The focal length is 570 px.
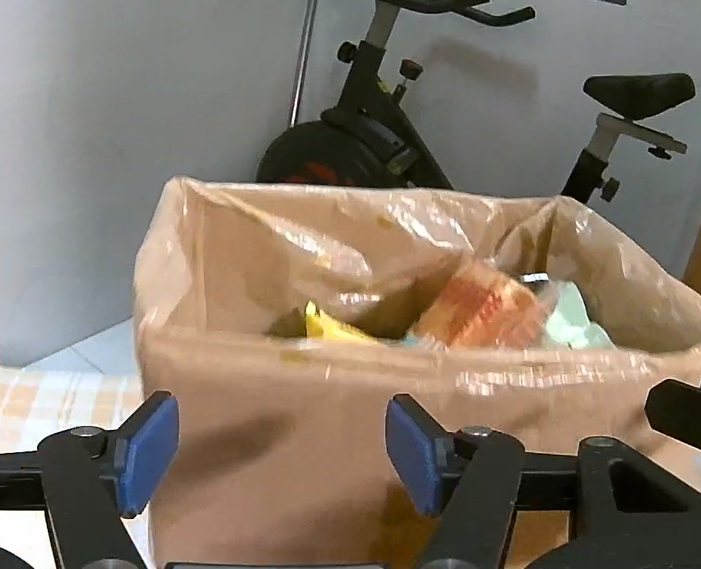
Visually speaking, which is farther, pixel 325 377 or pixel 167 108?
pixel 167 108

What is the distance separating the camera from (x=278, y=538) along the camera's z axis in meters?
0.230

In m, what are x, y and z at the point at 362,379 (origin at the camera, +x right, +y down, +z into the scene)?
(0.004, 0.032, 0.194)

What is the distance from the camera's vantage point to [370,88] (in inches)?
51.27

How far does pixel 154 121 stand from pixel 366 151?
0.511m

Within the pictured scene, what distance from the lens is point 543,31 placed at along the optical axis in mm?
1281

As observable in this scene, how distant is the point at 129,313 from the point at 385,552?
1.312 metres

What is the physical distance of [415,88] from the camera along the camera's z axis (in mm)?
1521

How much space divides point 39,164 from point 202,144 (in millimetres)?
480

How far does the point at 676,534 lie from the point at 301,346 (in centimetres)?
14.1

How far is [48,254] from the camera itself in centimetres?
113.6

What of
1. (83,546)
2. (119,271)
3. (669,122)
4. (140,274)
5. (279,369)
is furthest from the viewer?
(119,271)

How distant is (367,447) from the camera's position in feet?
0.688

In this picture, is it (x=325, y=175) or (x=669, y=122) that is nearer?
(x=669, y=122)

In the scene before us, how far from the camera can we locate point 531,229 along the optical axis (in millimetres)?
407

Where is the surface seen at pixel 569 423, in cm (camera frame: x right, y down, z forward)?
(9.4, 5.8, 22.7)

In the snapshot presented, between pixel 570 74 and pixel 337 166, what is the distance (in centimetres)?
63.5

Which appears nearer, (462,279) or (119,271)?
(462,279)

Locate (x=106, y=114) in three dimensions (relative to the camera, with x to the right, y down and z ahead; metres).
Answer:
(-0.529, -0.376, 1.141)

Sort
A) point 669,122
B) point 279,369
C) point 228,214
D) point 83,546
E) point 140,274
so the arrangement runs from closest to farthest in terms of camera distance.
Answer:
point 83,546
point 279,369
point 140,274
point 228,214
point 669,122

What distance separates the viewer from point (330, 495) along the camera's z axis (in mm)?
221

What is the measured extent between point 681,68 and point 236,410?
1367mm

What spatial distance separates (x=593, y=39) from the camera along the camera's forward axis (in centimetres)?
122.1
